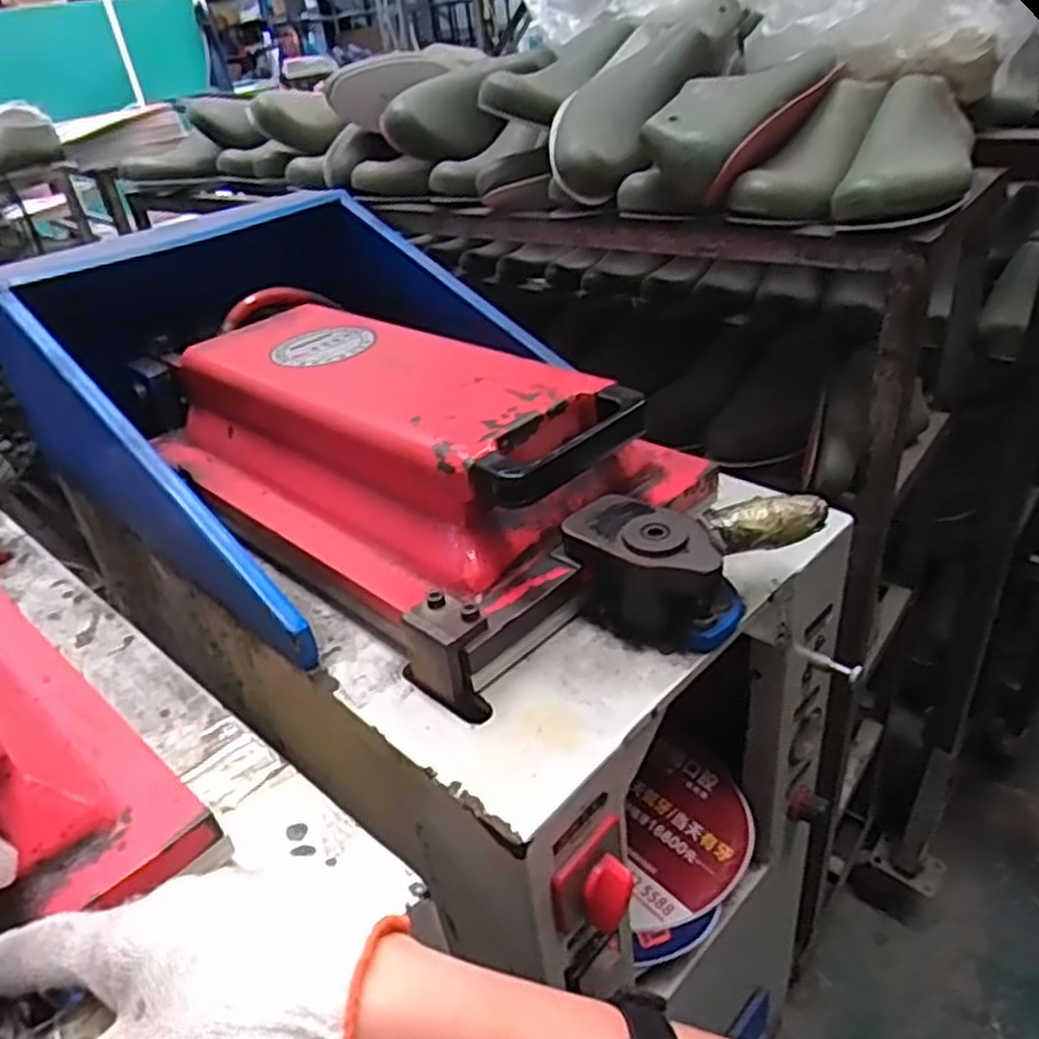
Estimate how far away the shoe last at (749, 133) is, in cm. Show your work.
Edge pixels: (669, 188), (825, 46)
Actual size ≈ 18.2 cm
Apparent size = √((825 − 669)² + (188 − 46)²) = 211 px
Focal length ≈ 790 px
Depth = focal length × actual size ÷ apparent size = 790 × 18.2 ÷ 211 = 68.1 cm
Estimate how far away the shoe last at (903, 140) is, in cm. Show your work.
Edge pixels: (931, 75), (851, 224)
Actual size ≈ 13.7 cm
Apparent size = √((931 − 851)² + (224 − 75)²) = 169 px
Depth = focal length × actual size ÷ apparent size = 790 × 13.7 ÷ 169 = 64.0 cm
